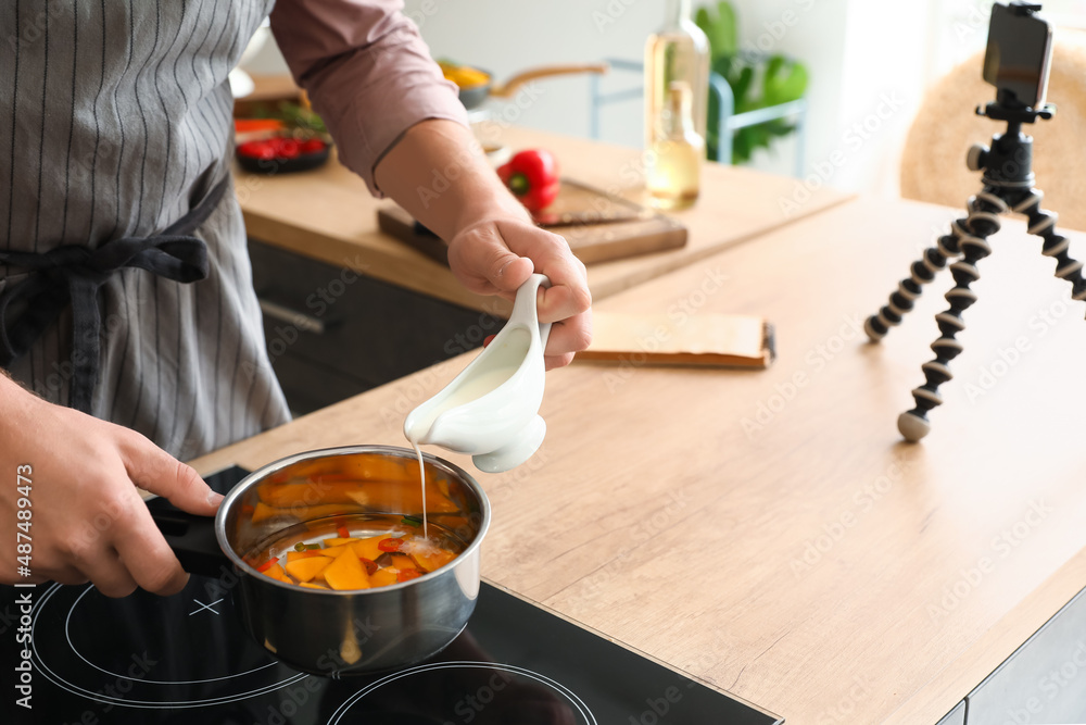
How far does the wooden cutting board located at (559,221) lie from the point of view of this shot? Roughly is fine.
Estimated at 182 centimeters.
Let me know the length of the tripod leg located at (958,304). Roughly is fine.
close to 21 centimeters
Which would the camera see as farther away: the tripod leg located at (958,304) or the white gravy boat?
Probably the tripod leg.
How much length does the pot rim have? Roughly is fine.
Estimated 17 centimeters.
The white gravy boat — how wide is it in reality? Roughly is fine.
That'd be about 7 centimeters.
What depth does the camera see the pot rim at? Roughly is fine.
I'd estimate 103 centimeters.
